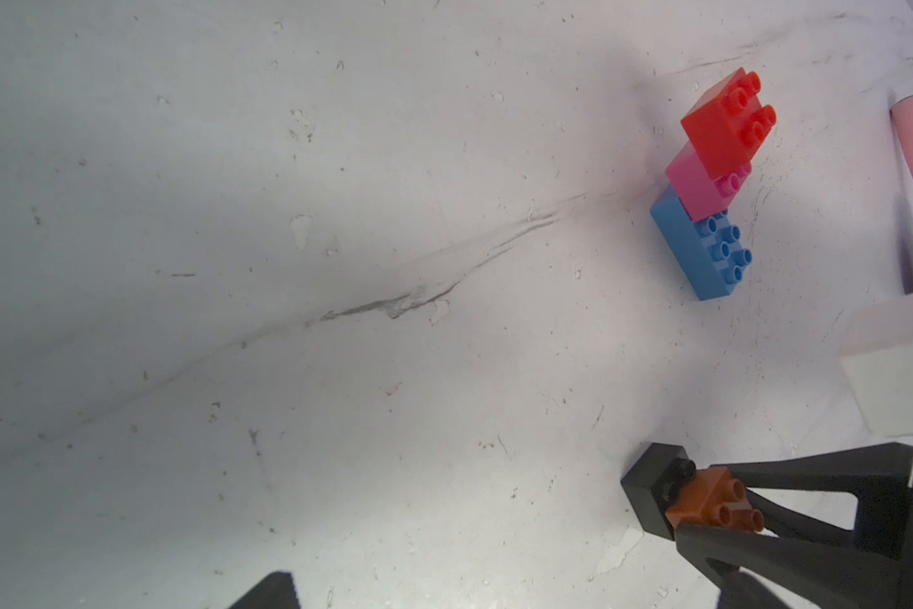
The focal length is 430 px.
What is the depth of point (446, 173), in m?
0.177
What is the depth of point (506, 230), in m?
0.191
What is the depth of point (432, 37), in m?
0.179
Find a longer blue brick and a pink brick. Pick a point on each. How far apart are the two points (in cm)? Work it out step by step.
Longer blue brick: pixel (704, 243), depth ~ 23.9 cm
Pink brick: pixel (704, 195), depth ~ 21.8 cm
Gap across the image ~ 2.0 cm
Depth gap = 23.9 - 21.8 = 2.1 cm
Distance = sqrt(gap across the image**2 + depth gap**2) = sqrt(2.0**2 + 2.1**2) = 2.9 cm
